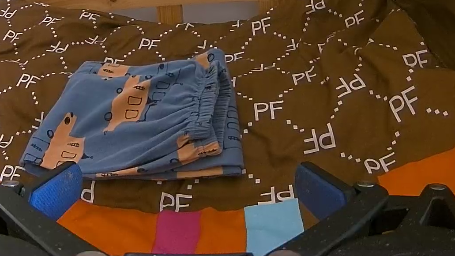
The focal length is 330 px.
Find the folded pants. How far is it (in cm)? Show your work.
Location: (141, 121)
Edge pixels: (40, 123), (237, 111)
Apparent size = sqrt((237 - 40)**2 + (123 - 111)**2) = 197 px
True size ~ 21.7 cm
Distance from the camera = focal length * true size / apparent size = 330 * 21.7 / 197 = 36.4 cm
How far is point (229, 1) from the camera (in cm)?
58.6
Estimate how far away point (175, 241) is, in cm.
24.8
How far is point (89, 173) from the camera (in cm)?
30.7
